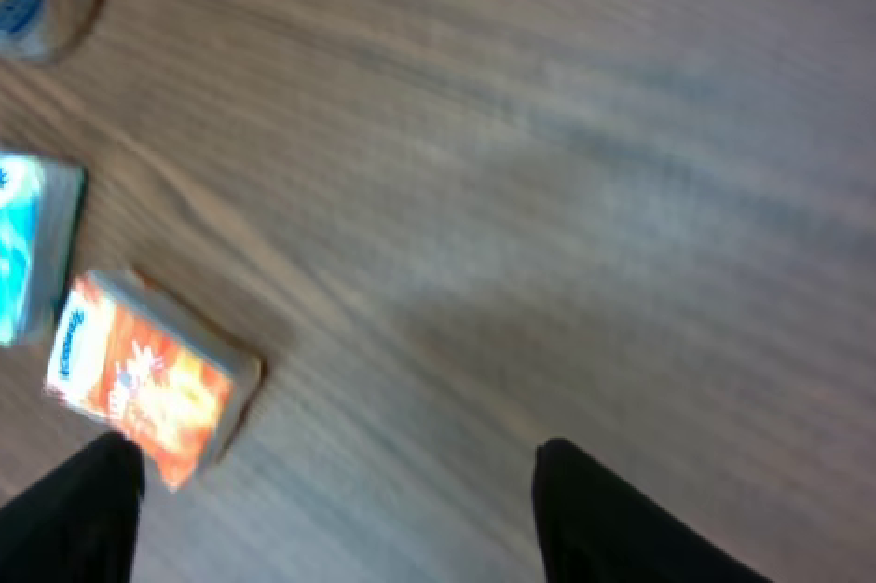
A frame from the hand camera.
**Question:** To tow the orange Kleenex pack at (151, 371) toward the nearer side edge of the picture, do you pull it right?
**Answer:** no

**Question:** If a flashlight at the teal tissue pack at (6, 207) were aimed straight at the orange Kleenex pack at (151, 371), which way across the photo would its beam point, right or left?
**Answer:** right

